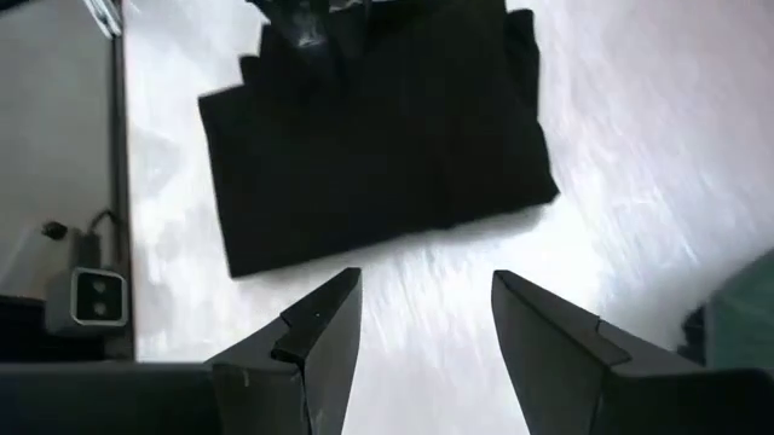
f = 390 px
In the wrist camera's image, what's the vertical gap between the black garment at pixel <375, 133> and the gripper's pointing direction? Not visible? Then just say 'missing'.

Move 1.0cm up.

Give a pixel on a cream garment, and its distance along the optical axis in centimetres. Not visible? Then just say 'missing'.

missing

